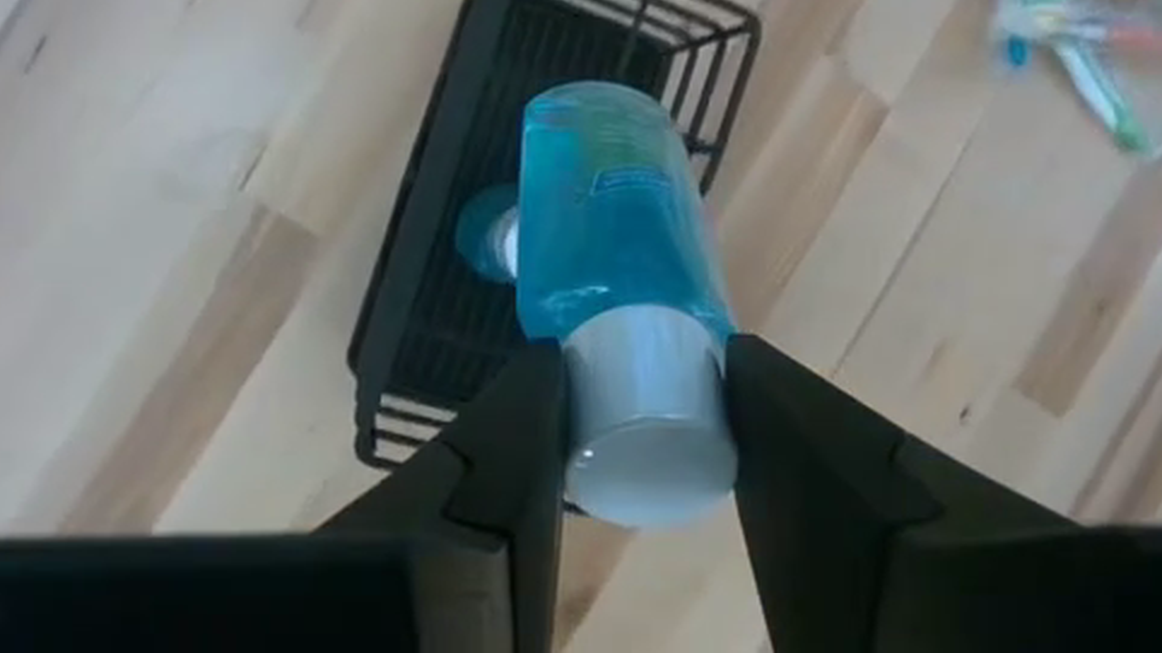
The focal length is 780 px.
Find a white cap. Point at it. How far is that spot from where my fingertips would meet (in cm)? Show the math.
Where the fingertips would meet: pixel (651, 363), depth ≈ 11.0 cm
White cap: pixel (652, 461), depth ≈ 9.4 cm
Forward = object depth − fingertip depth = 9.4 − 11.0 = -1.6 cm
Right of the fingertips ≈ -0.1 cm
Down from the fingertips ≈ 0.9 cm
Total distance = √(forward² + right² + down²) = √((-1.6)² + (-0.1)² + 0.9²) = 1.8 cm
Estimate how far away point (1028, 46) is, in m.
0.364
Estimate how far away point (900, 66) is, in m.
0.350
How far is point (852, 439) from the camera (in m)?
0.074
